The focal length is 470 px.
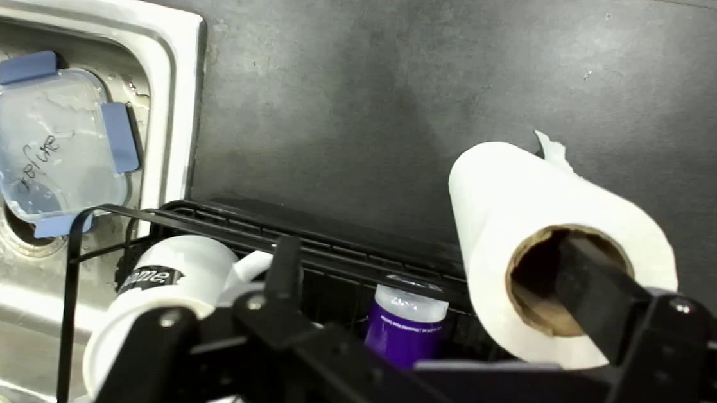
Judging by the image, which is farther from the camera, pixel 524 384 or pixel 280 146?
pixel 280 146

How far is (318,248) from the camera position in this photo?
34.2cm

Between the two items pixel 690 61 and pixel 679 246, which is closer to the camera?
pixel 690 61

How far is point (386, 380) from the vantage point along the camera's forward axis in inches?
3.24

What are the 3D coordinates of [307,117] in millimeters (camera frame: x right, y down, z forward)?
(-41, -67, 378)

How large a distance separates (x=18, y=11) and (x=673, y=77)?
20.52 inches

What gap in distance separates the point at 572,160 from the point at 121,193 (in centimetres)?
47.9

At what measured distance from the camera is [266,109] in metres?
0.38

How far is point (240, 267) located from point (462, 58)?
0.728ft

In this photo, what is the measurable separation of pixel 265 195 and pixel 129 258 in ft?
0.38

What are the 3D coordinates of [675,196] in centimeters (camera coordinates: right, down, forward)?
(22.9, -0.4, 34.8)

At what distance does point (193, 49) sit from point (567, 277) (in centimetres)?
33.4

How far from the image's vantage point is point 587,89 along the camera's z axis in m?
0.34

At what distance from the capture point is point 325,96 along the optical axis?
37.2cm

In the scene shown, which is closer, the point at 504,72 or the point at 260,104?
the point at 504,72

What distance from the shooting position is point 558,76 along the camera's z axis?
0.34 metres

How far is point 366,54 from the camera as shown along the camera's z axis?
1.186 feet

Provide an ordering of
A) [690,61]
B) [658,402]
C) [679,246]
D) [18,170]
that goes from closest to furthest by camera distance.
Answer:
[658,402], [690,61], [679,246], [18,170]

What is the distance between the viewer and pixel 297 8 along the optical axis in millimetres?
363

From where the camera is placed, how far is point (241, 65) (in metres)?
0.38

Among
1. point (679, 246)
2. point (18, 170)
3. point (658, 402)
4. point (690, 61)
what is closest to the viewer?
point (658, 402)

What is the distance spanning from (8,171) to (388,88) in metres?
0.48

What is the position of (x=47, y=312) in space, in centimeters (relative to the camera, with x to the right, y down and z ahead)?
(-39.4, 14.1, 58.6)
